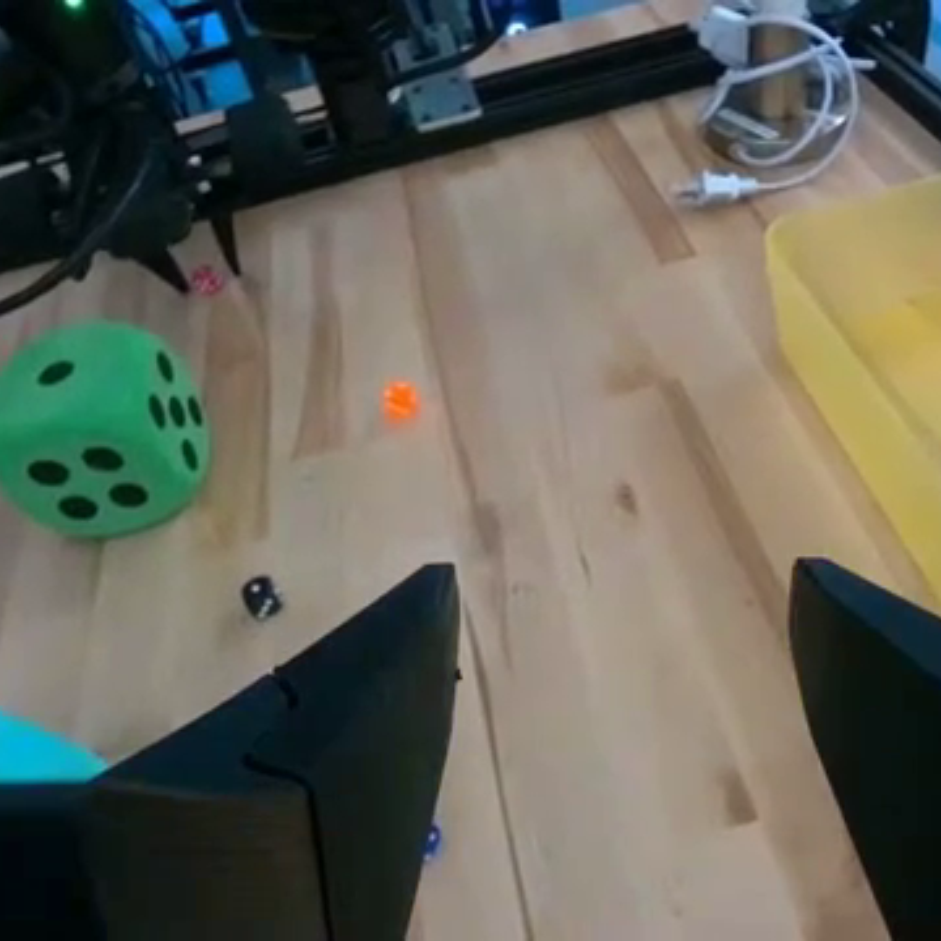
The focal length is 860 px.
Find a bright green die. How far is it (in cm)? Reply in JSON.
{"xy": [92, 416], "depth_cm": 38.0}
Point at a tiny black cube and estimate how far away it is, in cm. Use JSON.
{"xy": [262, 599], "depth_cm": 38.1}
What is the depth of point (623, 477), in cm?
40.7
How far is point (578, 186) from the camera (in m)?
0.58
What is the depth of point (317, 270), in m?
0.57
